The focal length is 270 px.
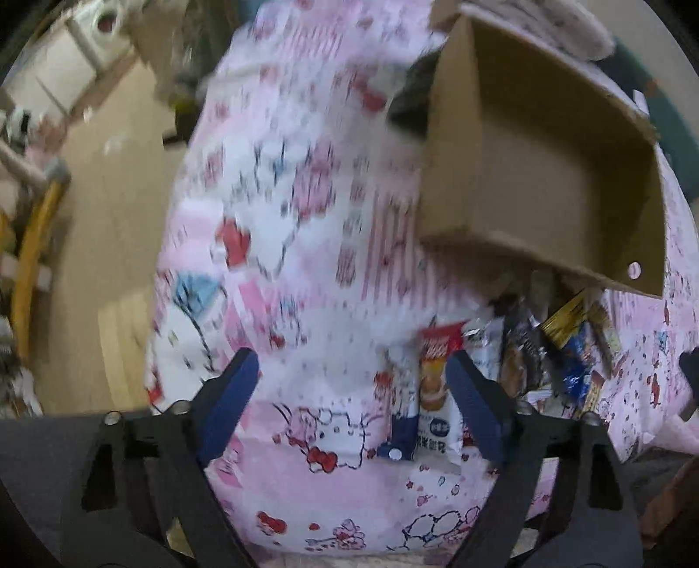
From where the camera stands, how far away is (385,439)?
0.576ft

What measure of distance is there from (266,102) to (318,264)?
0.663ft

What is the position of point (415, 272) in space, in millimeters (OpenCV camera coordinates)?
(52, -6, 212)

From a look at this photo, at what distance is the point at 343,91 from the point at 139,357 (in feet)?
2.106

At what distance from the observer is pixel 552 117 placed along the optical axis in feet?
0.632

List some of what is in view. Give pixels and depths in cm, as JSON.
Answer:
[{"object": "orange cookie packet", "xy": [435, 385], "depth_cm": 16.3}]

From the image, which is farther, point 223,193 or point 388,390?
point 223,193

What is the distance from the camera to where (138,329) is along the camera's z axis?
468 mm

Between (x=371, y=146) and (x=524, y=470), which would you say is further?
(x=371, y=146)

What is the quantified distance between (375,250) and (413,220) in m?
0.045

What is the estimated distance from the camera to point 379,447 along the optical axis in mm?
165

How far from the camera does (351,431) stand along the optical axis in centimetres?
17.6

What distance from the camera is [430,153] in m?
0.203

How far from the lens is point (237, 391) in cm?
8.4

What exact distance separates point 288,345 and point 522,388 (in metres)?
0.195

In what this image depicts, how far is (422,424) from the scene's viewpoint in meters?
0.163

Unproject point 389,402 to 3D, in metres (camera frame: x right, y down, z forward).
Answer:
(0.028, 0.091, 0.185)

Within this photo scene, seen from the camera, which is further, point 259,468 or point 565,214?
point 565,214
